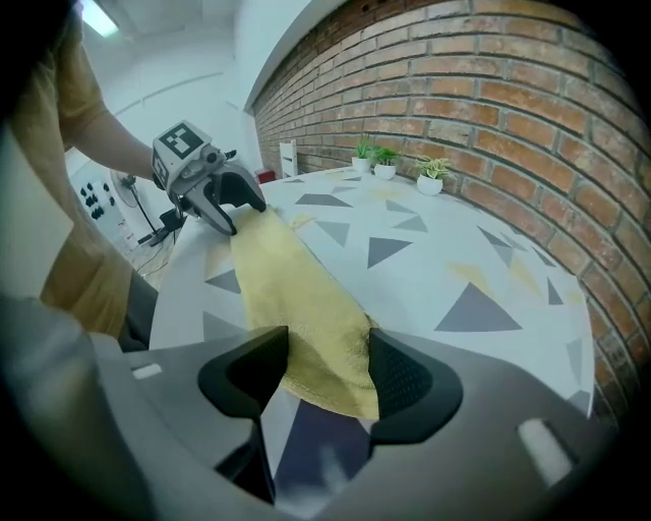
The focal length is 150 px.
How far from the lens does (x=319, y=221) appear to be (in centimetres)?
23.9

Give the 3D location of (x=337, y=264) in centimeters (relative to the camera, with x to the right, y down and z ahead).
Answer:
(1.1, 1.0, 16.7)

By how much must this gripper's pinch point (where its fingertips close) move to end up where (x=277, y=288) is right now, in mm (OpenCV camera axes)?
(-34, -25, 14)

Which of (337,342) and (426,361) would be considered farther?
(337,342)

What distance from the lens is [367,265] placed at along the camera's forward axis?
0.163 meters

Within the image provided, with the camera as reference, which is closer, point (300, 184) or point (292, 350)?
point (292, 350)

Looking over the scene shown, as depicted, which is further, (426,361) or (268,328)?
(268,328)

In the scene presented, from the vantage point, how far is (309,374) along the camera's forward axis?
8.5 centimetres

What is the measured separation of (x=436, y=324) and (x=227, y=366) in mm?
145

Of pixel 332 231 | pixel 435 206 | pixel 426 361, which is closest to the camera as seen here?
pixel 426 361

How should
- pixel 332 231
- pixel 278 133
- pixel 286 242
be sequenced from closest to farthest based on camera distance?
pixel 286 242 → pixel 332 231 → pixel 278 133

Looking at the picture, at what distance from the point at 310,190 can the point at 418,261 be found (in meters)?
0.291

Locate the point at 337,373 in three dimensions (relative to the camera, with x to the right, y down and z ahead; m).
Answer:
(0.007, 0.077, 0.084)

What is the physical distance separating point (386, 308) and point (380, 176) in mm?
407

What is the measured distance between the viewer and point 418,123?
29.6 cm

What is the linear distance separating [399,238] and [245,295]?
0.638ft

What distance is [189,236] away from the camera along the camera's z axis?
0.776 ft

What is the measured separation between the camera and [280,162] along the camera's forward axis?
4.428ft

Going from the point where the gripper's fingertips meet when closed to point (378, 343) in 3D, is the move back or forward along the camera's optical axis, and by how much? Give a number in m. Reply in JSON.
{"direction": "back", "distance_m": 0.031}

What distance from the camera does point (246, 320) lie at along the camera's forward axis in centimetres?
11.3

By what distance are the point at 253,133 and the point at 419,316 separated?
2.754m

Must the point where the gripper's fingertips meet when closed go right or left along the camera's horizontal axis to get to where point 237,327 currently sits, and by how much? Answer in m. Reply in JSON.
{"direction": "left", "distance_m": 0.070}

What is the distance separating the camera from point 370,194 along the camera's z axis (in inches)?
12.46

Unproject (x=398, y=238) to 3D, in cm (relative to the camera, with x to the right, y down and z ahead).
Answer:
(9.6, -2.2, 19.6)

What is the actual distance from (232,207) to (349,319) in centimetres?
33.7

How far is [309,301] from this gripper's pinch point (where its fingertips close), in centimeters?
1.9

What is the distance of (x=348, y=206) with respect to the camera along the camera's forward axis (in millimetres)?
277
